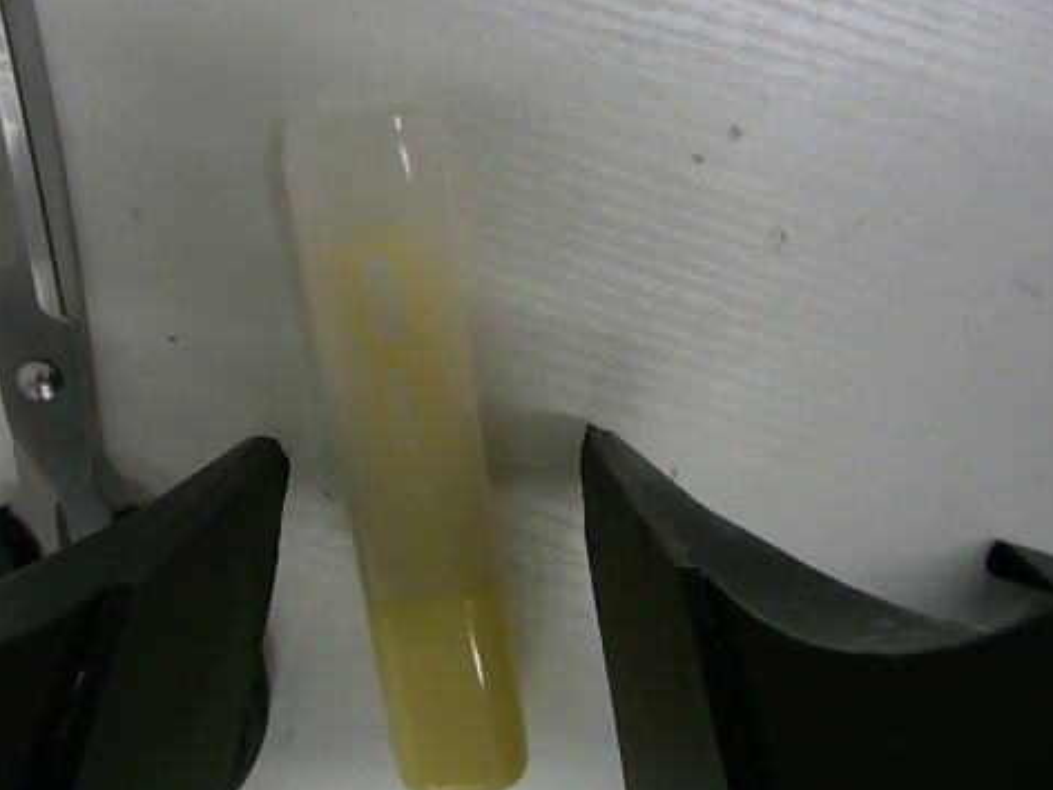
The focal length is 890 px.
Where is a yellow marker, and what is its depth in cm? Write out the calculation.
Pixel: (404, 534)
Edges: (342, 461), (485, 441)
Apparent size = √((485 − 342)² + (461 − 441)²) = 144 px
Physical size ≈ 2.3 cm
Depth = focal length × physical size ÷ apparent size = 890 × 2.3 ÷ 144 = 14.2 cm
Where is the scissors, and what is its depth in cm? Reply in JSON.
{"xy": [27, 333], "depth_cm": 14.1}
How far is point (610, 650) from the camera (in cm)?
12.5
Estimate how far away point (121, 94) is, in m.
0.134
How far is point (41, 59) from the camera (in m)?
0.132
